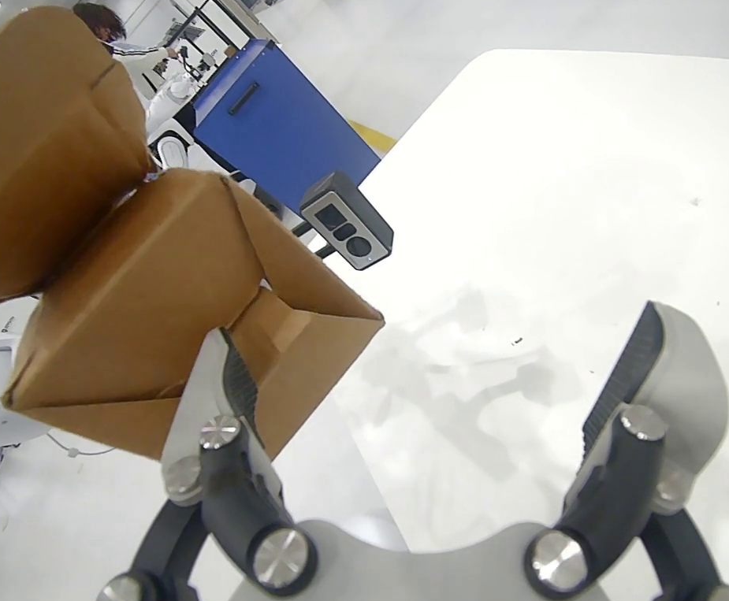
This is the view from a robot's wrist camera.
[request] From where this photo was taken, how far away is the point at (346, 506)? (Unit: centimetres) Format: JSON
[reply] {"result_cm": 120.3}
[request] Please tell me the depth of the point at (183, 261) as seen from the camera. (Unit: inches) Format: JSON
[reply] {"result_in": 4.8}
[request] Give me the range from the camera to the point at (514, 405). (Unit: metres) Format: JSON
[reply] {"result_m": 0.333}
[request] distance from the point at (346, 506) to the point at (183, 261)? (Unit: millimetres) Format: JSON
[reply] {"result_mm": 1277}
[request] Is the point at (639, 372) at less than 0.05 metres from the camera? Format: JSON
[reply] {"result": false}
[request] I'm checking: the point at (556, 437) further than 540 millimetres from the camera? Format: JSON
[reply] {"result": false}
